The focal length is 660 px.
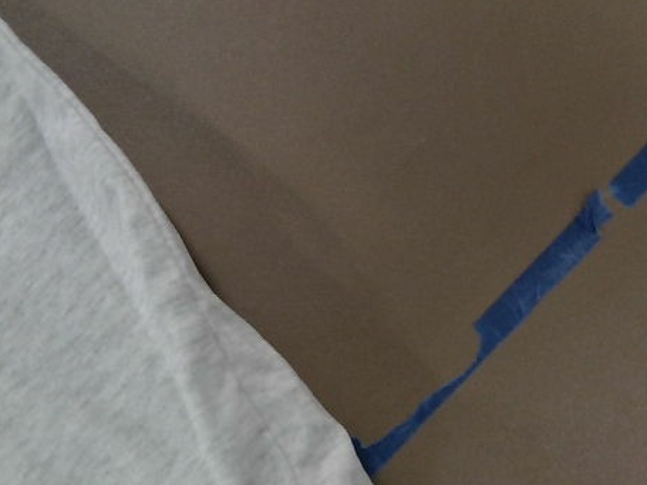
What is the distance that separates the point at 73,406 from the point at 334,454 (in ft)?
0.278

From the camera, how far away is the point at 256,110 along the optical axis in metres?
0.213

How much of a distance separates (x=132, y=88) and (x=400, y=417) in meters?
0.136

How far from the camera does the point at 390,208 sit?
211 mm

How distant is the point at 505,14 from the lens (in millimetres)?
216

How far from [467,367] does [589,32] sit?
11.3 cm

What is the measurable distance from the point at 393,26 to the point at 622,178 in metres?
0.087

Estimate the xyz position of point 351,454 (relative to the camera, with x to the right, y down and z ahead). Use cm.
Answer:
(0.8, 6.1, 18.7)

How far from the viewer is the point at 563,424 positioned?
8.07 inches

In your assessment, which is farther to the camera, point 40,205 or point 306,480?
point 40,205

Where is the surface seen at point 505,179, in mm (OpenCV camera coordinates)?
(57, -20, 212)

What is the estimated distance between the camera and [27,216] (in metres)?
0.208

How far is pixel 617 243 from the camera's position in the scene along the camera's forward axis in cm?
21.0

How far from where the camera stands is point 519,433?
0.205m

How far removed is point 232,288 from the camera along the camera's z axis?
0.208 meters

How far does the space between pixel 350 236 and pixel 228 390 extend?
0.201 feet

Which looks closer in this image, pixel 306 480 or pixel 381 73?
pixel 306 480

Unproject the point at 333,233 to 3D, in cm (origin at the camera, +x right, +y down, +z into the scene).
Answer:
(0.3, -0.3, 21.0)

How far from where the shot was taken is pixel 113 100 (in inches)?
8.40

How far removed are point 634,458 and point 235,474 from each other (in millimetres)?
123
